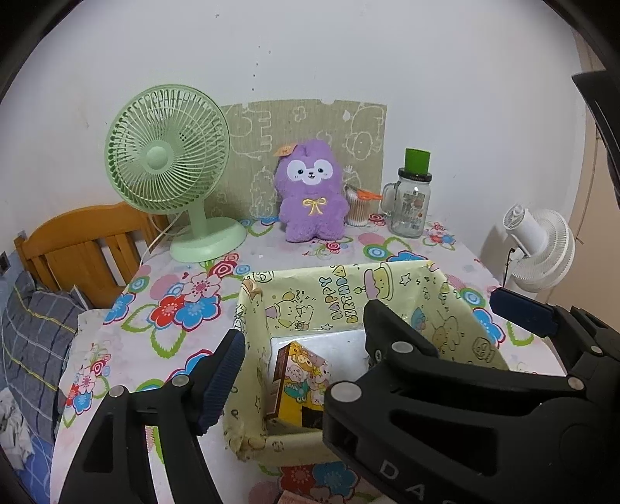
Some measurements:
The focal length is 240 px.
A string stretched from the point at (177, 282) to the point at (425, 201) would measure 49.4 centimeters.
Of the point at (127, 175) and the point at (175, 88), the camera is farther from the point at (127, 175).
The point at (239, 256) appears at a camera distance of 42.8 centimeters.
